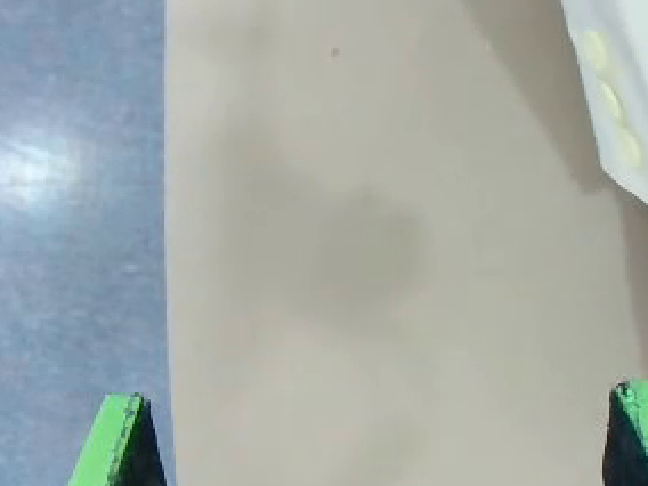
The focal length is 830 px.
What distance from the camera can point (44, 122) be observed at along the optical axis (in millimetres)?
1247

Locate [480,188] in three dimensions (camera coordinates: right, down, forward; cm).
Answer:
(6.8, -2.4, 35.6)

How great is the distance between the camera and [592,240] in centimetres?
35.4

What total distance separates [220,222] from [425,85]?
0.359ft

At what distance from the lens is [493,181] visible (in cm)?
35.5

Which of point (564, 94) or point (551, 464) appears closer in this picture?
point (564, 94)

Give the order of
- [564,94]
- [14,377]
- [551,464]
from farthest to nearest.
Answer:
1. [14,377]
2. [551,464]
3. [564,94]

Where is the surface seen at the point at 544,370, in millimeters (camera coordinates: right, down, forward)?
(100, 59, 367)

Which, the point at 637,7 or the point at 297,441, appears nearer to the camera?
the point at 637,7

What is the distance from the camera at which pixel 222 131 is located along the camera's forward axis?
0.363 m

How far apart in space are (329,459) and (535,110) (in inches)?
7.38

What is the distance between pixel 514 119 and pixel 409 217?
6.3cm

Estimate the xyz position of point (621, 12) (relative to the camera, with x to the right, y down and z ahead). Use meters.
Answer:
(0.083, -0.064, 0.215)

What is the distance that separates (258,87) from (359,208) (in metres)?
0.069

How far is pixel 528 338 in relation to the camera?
0.365 metres

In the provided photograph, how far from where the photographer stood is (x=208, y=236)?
372mm

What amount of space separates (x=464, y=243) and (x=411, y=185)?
34 millimetres

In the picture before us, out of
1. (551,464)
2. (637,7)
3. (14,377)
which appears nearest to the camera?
(637,7)

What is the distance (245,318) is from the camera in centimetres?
37.7

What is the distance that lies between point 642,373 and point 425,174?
138 mm

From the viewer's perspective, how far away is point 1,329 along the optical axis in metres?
1.322

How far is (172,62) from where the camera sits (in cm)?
36.1
